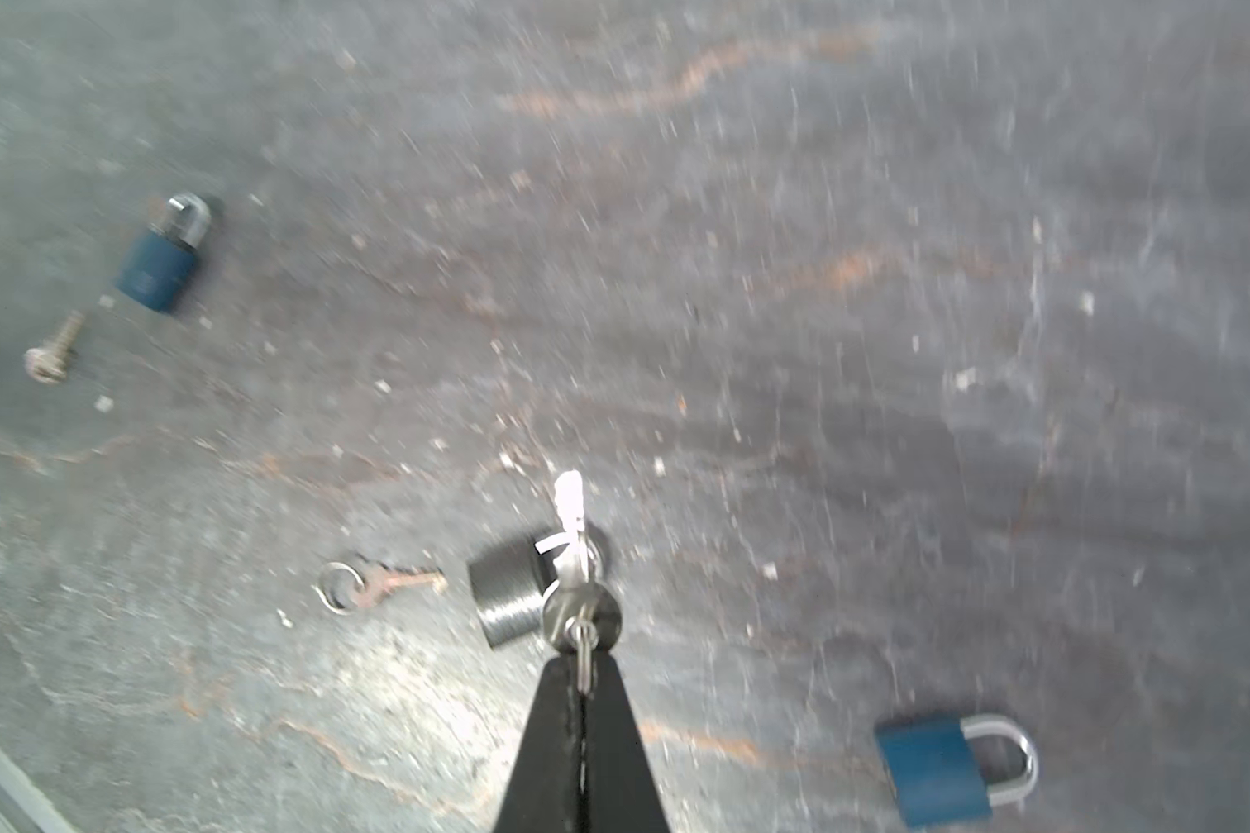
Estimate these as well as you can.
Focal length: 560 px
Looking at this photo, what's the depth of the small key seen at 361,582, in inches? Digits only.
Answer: 9
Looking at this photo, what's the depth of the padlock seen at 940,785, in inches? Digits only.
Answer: 7
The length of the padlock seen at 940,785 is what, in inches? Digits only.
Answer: 2
